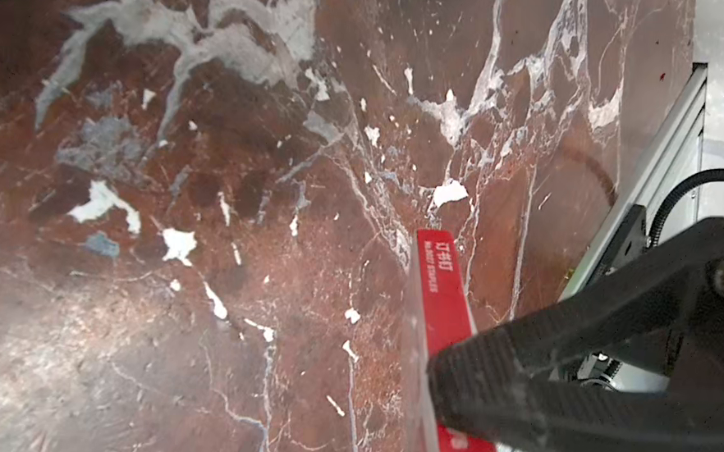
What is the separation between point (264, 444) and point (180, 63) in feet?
0.41

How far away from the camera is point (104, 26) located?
140 millimetres

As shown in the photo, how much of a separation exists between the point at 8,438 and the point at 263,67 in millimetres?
111

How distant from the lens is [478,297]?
0.976 ft

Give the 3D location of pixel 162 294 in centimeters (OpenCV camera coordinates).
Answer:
(-5.5, 1.8, 16.4)

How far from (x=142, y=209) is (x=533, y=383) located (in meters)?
0.11

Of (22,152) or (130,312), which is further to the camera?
(130,312)

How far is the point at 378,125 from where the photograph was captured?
214mm

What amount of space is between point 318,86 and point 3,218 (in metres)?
0.10

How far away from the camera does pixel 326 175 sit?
20.0cm

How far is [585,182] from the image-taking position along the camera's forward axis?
14.82 inches

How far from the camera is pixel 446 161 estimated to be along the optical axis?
251 millimetres

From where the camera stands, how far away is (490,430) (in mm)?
87

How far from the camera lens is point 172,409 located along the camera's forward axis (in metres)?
0.17

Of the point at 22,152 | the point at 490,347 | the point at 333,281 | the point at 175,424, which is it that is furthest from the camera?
the point at 333,281

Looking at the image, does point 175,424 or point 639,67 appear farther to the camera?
point 639,67

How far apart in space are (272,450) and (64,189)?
0.373ft

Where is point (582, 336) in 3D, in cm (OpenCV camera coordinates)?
(4.3, 2.0, 10.2)

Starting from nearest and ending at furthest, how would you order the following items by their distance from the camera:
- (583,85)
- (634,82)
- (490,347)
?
1. (490,347)
2. (583,85)
3. (634,82)

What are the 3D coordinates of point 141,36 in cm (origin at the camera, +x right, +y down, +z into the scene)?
(-5.3, -4.4, 14.6)

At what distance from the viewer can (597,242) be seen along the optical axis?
16.53 inches

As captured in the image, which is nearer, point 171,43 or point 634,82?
point 171,43

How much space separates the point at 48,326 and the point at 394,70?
0.14 metres
